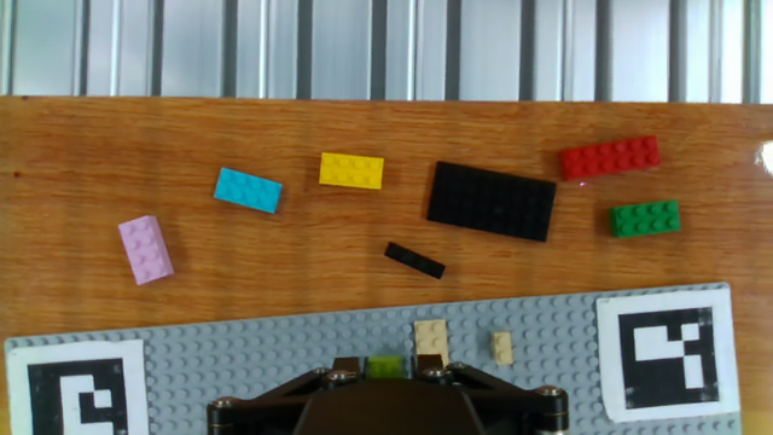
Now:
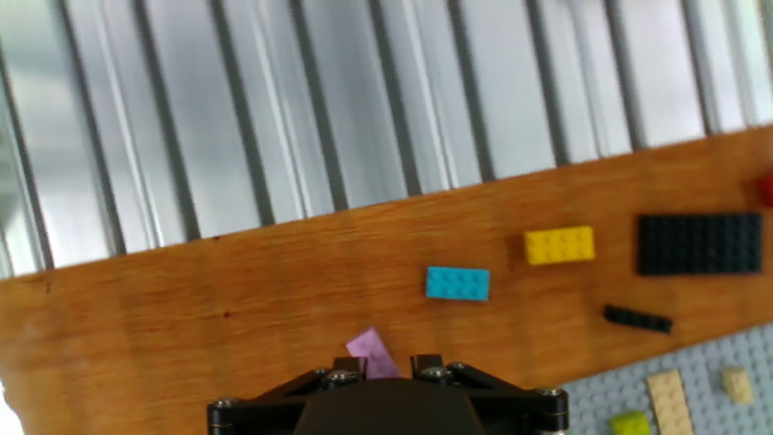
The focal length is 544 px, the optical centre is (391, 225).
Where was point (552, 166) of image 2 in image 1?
[366, 98]
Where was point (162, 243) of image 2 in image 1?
out of view
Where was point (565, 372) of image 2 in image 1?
[337, 302]
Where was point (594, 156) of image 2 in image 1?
[408, 98]
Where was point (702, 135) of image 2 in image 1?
[515, 100]
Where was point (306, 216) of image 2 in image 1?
[117, 95]
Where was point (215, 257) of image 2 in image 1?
[20, 116]
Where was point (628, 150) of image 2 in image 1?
[442, 99]
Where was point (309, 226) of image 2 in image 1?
[117, 105]
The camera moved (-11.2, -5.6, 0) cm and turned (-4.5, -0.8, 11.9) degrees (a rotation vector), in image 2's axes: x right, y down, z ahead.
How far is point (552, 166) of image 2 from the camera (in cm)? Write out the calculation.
In image 1: (366, 98)
Lens distortion: small
Corrected for the turn = (366, 98) rotated by (4.5, 0.8, -11.9) degrees = (342, 60)
Disparity in x = 342 - 552 = -210 px
Pixels from centre = 342 - 391 = -49 px
Depth = (focal length * move right - pixels from centre * move ahead) / disparity = (544 * (-11.2) - (-49) * 0) / (-210) = (-6092.8 - 0) / (-210) = -6092.8 / (-210) = 29.0 cm
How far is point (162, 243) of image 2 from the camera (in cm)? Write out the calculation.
In image 1: out of view, so can't triangulate
Depth by eye ≈ 29.1 cm
